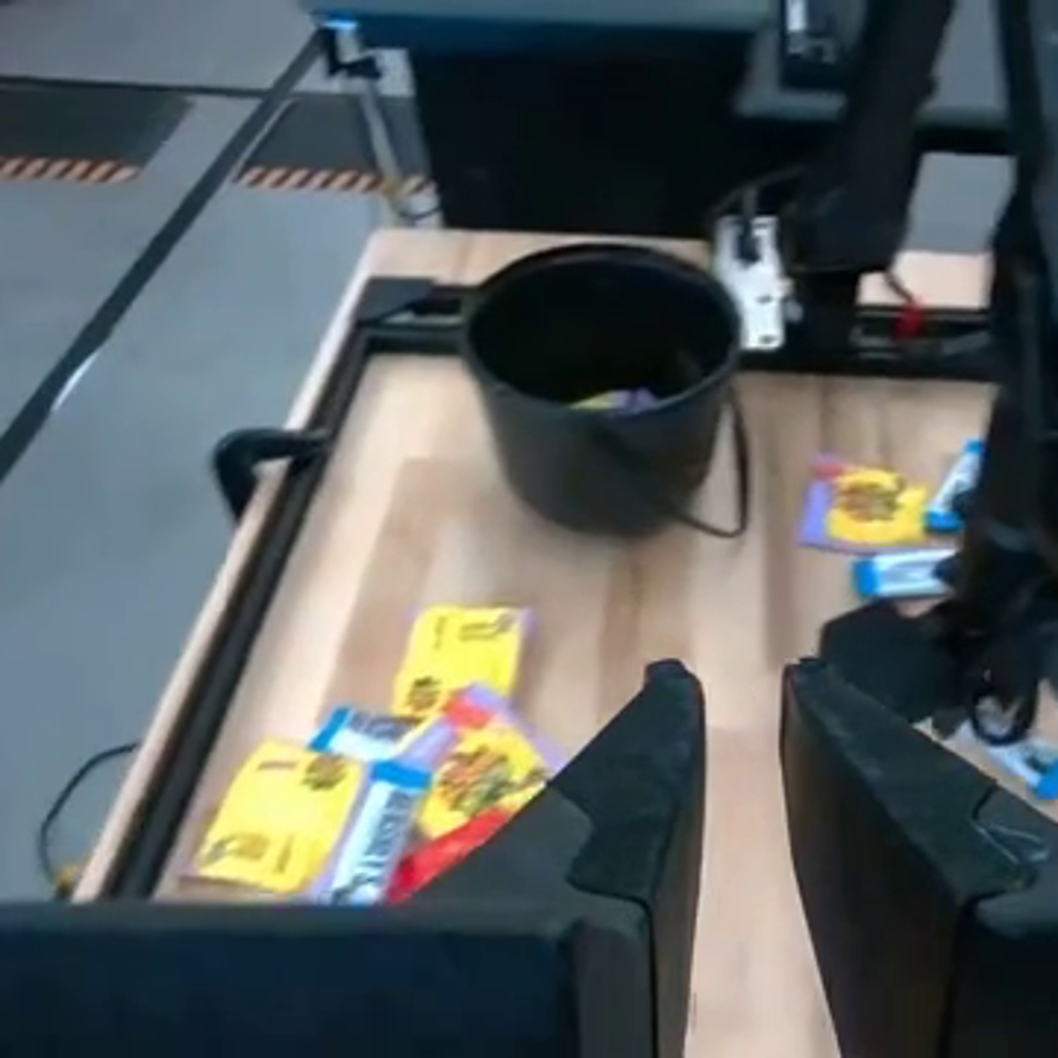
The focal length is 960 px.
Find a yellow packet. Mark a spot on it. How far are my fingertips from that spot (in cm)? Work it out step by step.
Where the fingertips would meet: pixel (746, 704), depth ≈ 11.0 cm
Yellow packet: pixel (280, 821), depth ≈ 50.6 cm
Forward = object depth - fingertip depth = 50.6 - 11.0 = 39.6 cm
Right of the fingertips ≈ -21.2 cm
Down from the fingertips ≈ 13.2 cm
Distance = sqrt(forward^2 + right^2 + down^2) = sqrt(39.6^2 + (-21.2)^2 + 13.2^2) = 46.8 cm
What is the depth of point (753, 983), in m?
0.466
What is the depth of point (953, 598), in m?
0.462
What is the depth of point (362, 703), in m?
0.564
